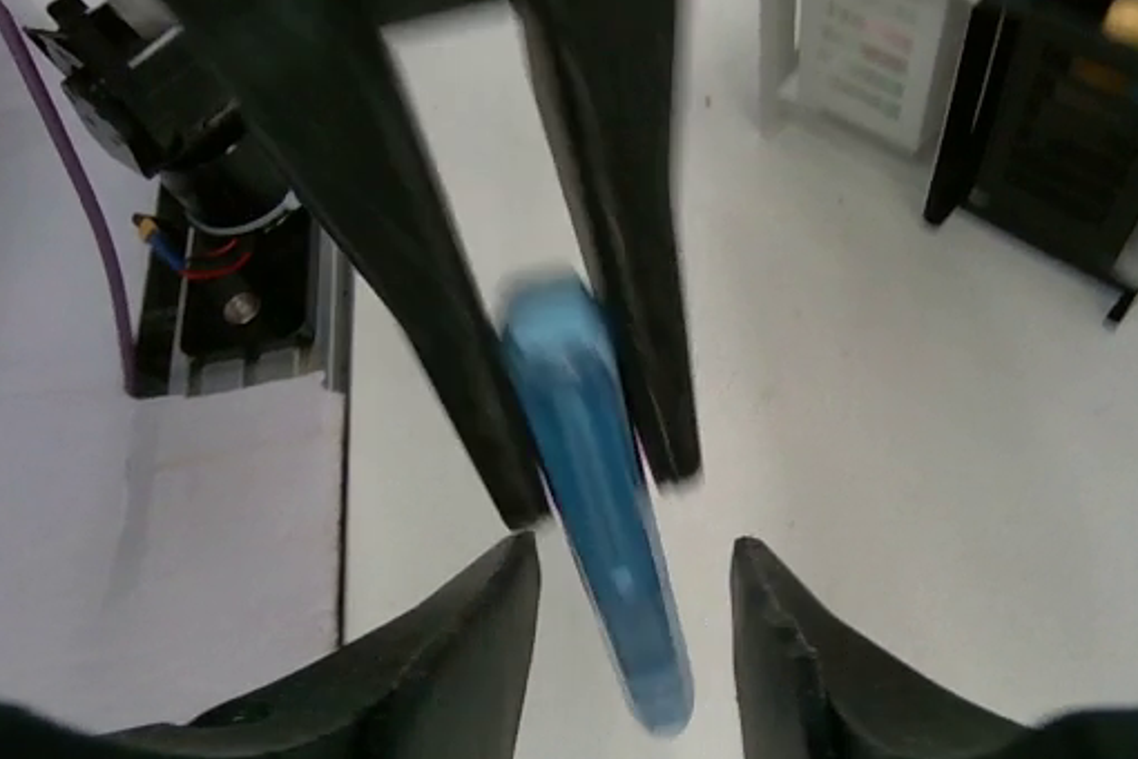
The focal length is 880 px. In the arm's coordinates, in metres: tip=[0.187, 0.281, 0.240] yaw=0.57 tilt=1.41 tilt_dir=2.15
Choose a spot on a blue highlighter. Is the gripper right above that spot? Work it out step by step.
Blue highlighter: pixel (558, 347)
Where the gripper would land: (633, 559)
Error right in the image ≈ -0.002 m
Error up in the image ≈ 0.001 m
Image right, in the arm's axes = (cos(yaw), sin(yaw)) = (cos(0.57), sin(0.57)) = (0.842, 0.540)
Image up, in the arm's axes = (-sin(yaw), cos(yaw)) = (-0.540, 0.842)
Move = error right · image right + error up · image up = -0.002 · (0.842, 0.540) + 0.001 · (-0.540, 0.842) = (-0.002, 0.000) m
Target = tip + move = (0.187, 0.281) + (-0.002, 0.000) = (0.185, 0.281) m
Distance to move = √((-0.002)² + 0.000²) = 0.002 m
Lined up (within 0.02 m)? 0.002 < 0.02, so yes
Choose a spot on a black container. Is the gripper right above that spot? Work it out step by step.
Black container: pixel (1083, 146)
Where the gripper would land: (633, 559)
Error right in the image ≈ 0.171 m
Error up in the image ≈ 0.236 m
Image right, in the arm's axes = (cos(yaw), sin(yaw)) = (cos(0.57), sin(0.57)) = (0.842, 0.540)
Image up, in the arm's axes = (-sin(yaw), cos(yaw)) = (-0.540, 0.842)
Move = error right · image right + error up · image up = 0.171 · (0.842, 0.540) + 0.236 · (-0.540, 0.842) = (0.017, 0.291) m
Target = tip + move = (0.187, 0.281) + (0.017, 0.291) = (0.204, 0.572) m
Distance to move = √(0.017² + 0.291²) = 0.291 m
Lined up (within 0.02 m)? 0.291 ≥ 0.02, so no
